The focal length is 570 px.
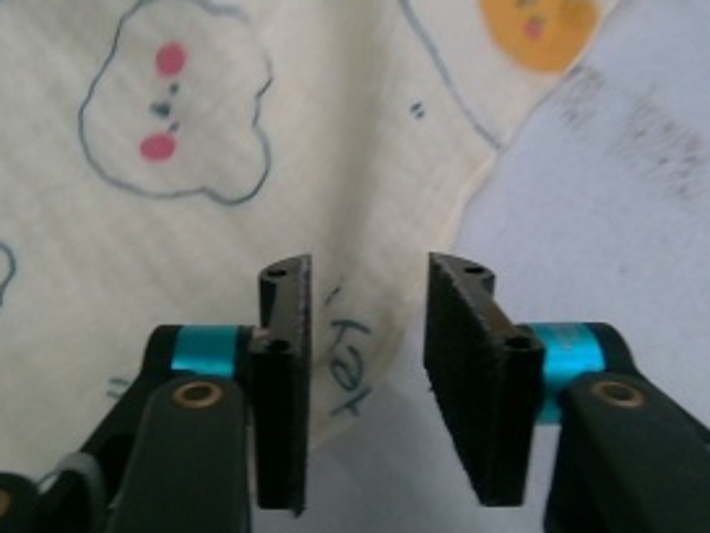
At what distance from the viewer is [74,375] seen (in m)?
0.110

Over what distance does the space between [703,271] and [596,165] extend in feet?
0.112

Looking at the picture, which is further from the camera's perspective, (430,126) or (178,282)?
(430,126)

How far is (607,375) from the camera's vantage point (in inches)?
2.87

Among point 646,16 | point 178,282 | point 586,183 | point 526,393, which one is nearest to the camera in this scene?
point 526,393

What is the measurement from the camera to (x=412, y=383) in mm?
116

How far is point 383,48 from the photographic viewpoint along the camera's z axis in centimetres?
15.4

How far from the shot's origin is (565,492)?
0.230 feet

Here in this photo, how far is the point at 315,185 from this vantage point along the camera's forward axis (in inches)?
5.28

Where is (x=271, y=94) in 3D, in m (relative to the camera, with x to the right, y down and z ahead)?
(-0.021, -0.044, 0.144)

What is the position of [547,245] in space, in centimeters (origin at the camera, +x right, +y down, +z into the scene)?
(4.4, -0.5, 13.3)

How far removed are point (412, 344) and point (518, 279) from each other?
0.096ft

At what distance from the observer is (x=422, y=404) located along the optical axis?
0.377 ft

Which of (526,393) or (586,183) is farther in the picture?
(586,183)

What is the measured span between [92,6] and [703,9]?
0.173 metres

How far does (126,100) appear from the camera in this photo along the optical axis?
13.9 cm

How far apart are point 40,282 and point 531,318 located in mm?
107

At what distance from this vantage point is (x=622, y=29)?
165 millimetres

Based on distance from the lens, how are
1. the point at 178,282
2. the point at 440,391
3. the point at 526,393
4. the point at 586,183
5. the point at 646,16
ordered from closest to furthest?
the point at 526,393 → the point at 440,391 → the point at 178,282 → the point at 586,183 → the point at 646,16

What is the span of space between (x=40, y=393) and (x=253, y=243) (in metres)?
0.054

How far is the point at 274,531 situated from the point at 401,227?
0.070 meters

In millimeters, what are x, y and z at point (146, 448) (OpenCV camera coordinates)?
(-22, 19, 56)

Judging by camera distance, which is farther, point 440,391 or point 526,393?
point 440,391
